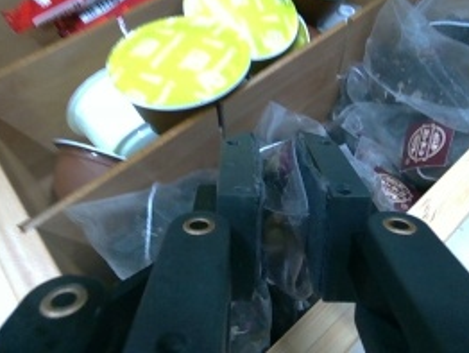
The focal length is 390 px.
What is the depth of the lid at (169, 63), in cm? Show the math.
True size: about 5.2 cm
Endpoints: (108, 63), (249, 63)
Size in pixels = 249 - 108 = 141 px
Depth = focal length * true size / size in pixels = 390 * 5.2 / 141 = 14.4 cm
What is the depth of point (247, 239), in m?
0.078
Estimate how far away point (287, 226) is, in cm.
8.5
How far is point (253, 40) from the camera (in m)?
0.170
